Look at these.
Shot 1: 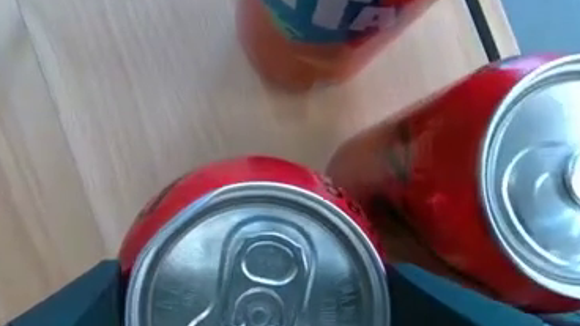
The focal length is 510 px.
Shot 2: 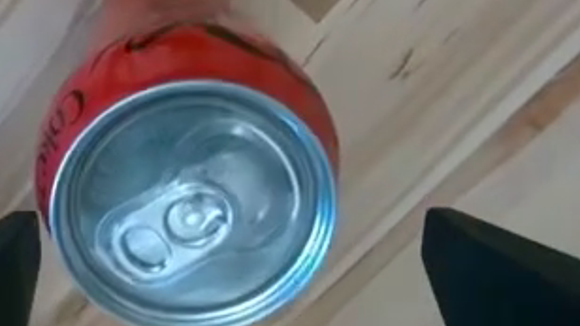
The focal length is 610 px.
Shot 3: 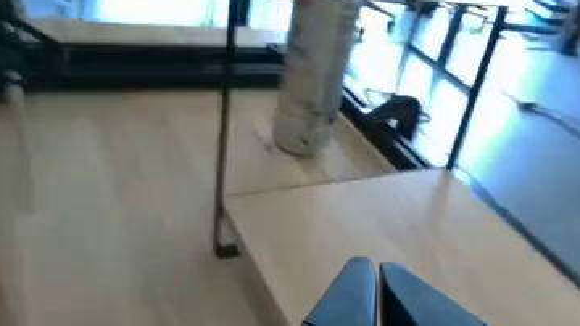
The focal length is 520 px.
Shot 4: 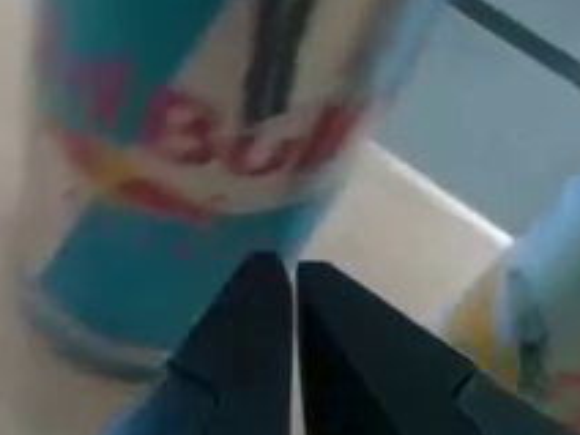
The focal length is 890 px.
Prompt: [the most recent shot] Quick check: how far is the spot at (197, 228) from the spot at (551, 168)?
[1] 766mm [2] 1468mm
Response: 2

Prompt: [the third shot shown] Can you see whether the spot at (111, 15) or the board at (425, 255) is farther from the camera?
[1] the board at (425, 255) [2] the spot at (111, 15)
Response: 2

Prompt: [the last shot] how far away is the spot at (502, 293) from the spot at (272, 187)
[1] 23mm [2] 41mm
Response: 2

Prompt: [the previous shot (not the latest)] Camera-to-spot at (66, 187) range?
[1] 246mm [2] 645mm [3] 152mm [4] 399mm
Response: 4

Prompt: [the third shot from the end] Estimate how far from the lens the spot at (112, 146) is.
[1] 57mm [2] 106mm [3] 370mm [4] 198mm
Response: 2

